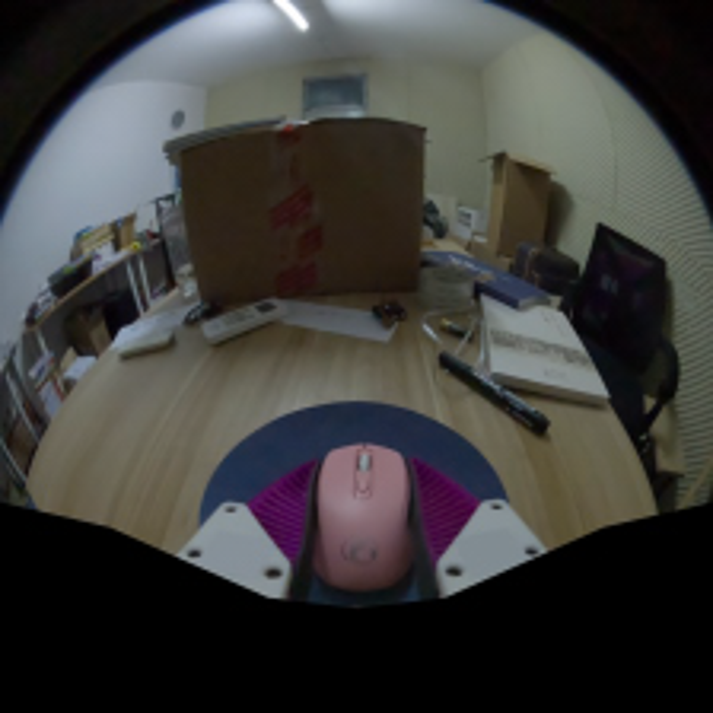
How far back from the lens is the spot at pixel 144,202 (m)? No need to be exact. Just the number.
2.0
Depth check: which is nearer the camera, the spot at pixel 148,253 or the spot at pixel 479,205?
spot at pixel 148,253
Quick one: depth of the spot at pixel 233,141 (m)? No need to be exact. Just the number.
0.3
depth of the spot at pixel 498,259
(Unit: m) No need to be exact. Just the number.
1.8
